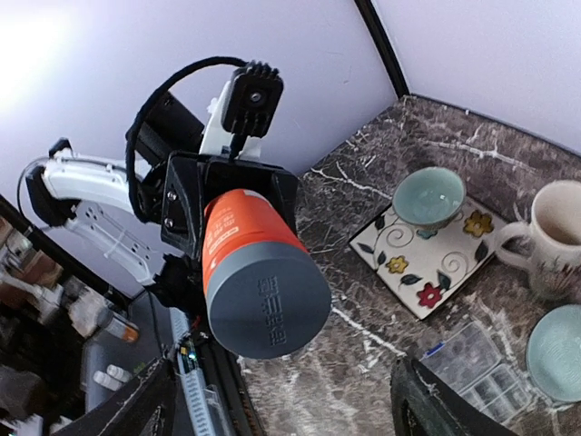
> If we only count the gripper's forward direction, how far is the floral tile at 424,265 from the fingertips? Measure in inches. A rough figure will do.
approximately 12 inches
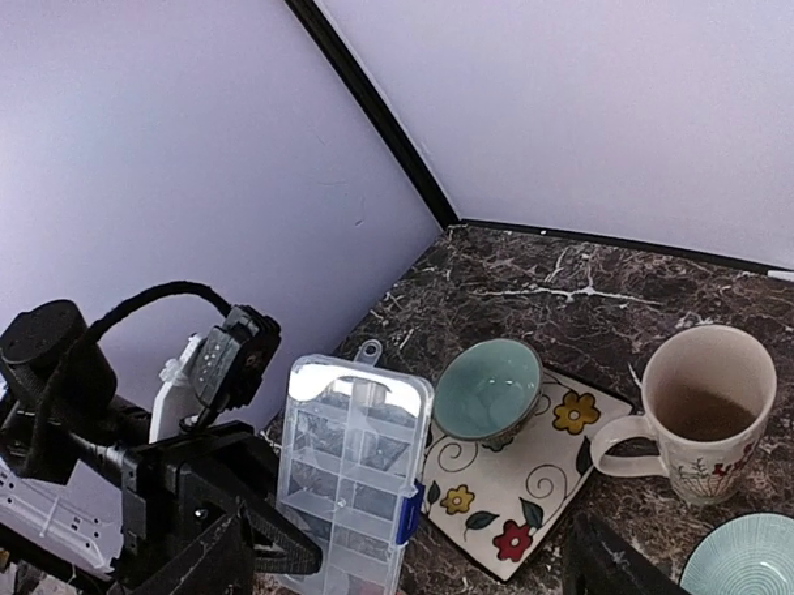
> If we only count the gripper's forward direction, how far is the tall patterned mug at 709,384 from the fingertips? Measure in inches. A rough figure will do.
approximately 7 inches
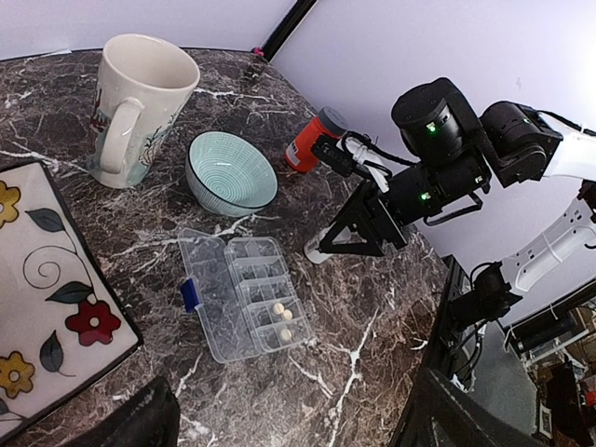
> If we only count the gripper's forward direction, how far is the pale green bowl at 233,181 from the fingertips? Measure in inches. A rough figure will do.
approximately 12 inches
